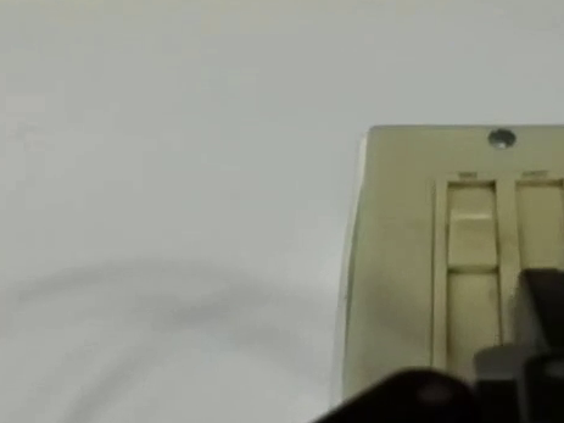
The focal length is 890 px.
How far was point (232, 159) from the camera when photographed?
0.29 meters

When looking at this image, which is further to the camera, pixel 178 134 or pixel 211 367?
pixel 178 134

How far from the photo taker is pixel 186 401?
23.0cm

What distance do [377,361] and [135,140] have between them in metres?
0.15

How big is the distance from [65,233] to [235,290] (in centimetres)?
5.9

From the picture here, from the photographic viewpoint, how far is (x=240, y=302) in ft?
0.81

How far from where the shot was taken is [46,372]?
0.24 meters

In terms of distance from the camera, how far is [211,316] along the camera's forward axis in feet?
0.81

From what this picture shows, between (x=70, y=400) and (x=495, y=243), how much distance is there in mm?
118

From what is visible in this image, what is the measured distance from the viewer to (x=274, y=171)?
282mm

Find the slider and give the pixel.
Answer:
(474,240)

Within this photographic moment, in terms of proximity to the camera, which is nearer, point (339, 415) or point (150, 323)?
point (339, 415)

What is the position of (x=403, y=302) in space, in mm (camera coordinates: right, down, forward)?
(25, 19, 180)

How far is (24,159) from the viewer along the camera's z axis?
30.4cm

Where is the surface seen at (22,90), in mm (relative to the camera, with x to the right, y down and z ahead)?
(-89, -42, 329)

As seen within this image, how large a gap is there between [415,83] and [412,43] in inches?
0.88

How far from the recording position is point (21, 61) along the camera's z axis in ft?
1.12

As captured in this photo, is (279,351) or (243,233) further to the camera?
(243,233)
